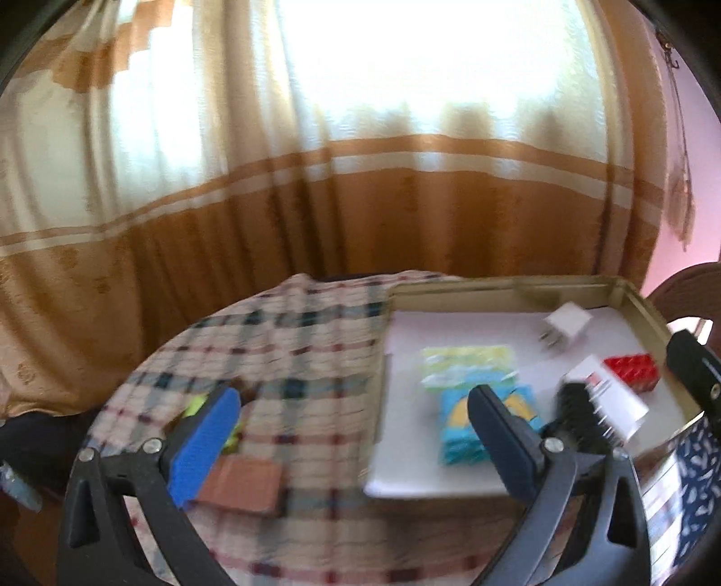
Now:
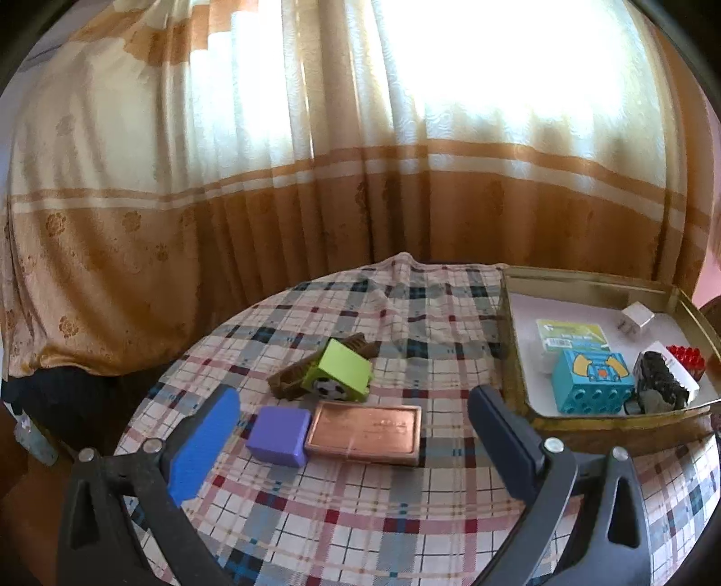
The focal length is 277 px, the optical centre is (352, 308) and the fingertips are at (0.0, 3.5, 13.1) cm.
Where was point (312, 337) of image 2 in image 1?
[203, 380]
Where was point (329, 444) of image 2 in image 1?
[203, 494]
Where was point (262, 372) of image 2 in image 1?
[160, 420]
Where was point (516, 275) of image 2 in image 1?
[409, 292]
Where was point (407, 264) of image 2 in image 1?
[298, 287]
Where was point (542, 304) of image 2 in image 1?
[443, 321]
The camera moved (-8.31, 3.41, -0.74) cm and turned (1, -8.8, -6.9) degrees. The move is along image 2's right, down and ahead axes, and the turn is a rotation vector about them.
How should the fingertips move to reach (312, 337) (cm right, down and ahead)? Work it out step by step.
Match in image 1: (203, 380)
Lens distortion: too large to triangulate
Depth by eye ≈ 28.2 cm
Right of the camera = (x - centre x) × depth / focal length = (312 - 352) × 28.2 / 277 = -4.1 cm
Down from the camera = (y - centre y) × depth / focal length = (337 - 308) × 28.2 / 277 = 3.0 cm
From the fingertips = (right, down, depth) - fingertips = (-4.1, 3.0, 28.2) - (0.0, 3.5, 13.1) = (-4.1, -0.5, 15.1) cm
Would closing now pinch that exact spot? no
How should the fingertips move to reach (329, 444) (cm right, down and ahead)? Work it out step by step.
Match in image 1: (203, 494)
Lens distortion: too large to triangulate
Depth by eye ≈ 16.0 cm
Right of the camera ≈ -1.5 cm
Down from the camera ≈ 8.6 cm
From the fingertips = (right, down, depth) - fingertips = (-1.5, 8.6, 16.0) - (0.0, 3.5, 13.1) = (-1.5, 5.1, 2.9) cm
Would closing now pinch that exact spot? no
